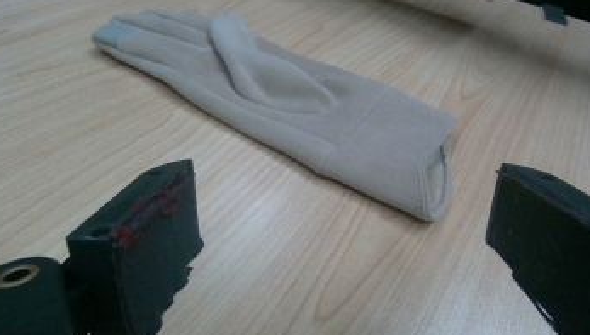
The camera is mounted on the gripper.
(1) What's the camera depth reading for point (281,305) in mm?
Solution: ~139 mm
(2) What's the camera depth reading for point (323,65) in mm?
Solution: ~248 mm
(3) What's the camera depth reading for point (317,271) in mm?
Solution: ~150 mm
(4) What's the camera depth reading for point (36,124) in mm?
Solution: ~198 mm
